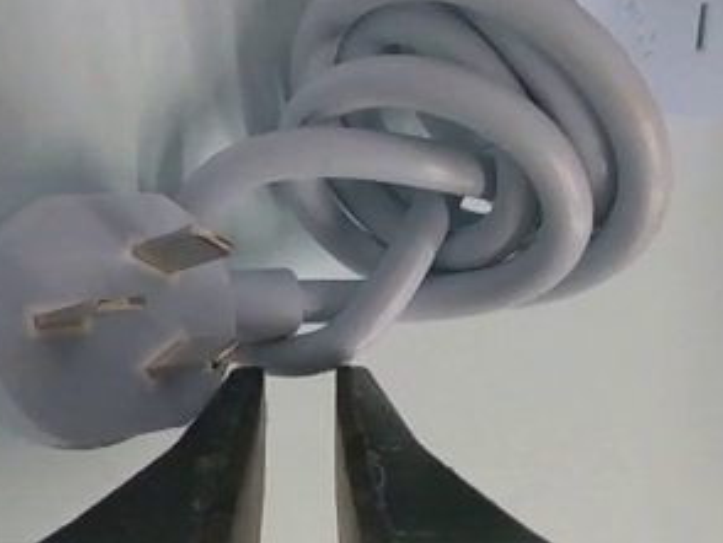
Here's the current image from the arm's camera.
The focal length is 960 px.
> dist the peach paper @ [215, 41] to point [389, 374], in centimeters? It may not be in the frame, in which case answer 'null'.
null
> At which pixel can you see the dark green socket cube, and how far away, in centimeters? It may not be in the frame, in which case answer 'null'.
null
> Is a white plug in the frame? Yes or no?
Yes.
